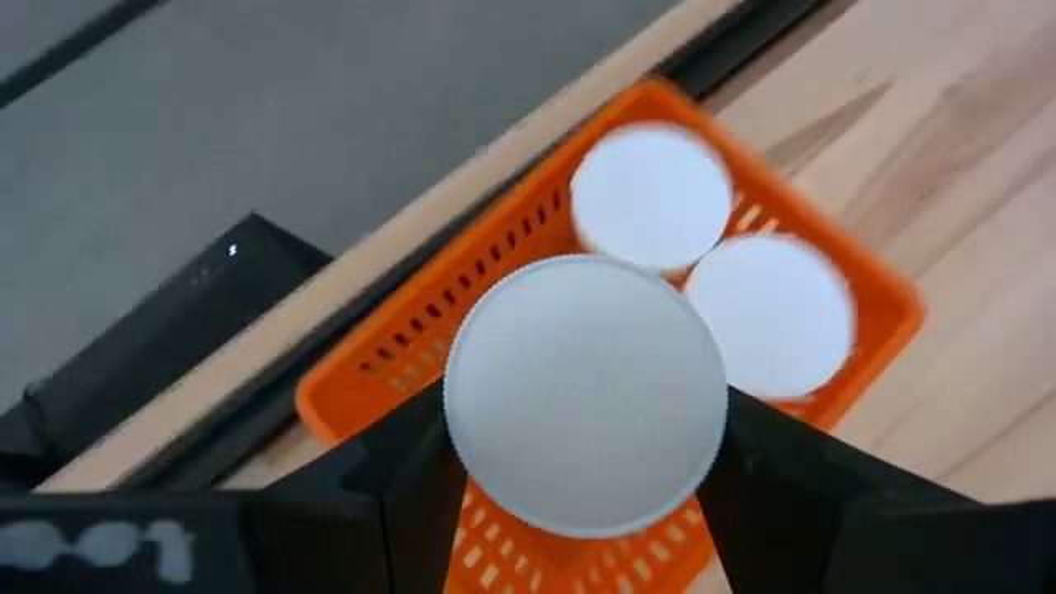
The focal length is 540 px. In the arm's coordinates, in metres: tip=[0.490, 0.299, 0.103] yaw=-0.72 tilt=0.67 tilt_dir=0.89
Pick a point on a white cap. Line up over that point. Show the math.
White cap: at (588, 396)
Spot straight below the gripper: (581, 395)
Gap right in the picture ≈ -0.001 m
Gap up in the picture ≈ -0.005 m
Picture right, in the arm's axes = (cos(yaw), sin(yaw)) = (cos(-0.72), sin(-0.72)) = (0.752, -0.659)
Picture up, in the arm's axes = (-sin(yaw), cos(yaw)) = (0.659, 0.752)
Move = gap right * picture right + gap up * picture up = -0.001 * (0.752, -0.659) + (-0.005) * (0.659, 0.752) = (-0.004, -0.003) m
New position = tip + move = (0.490, 0.299) + (-0.004, -0.003) = (0.486, 0.296) m
Length of the move = sqrt((-0.004)^2 + (-0.003)^2) = 0.005 m
Lined up already (within 0.02 m)? 0.005 < 0.02, so yes
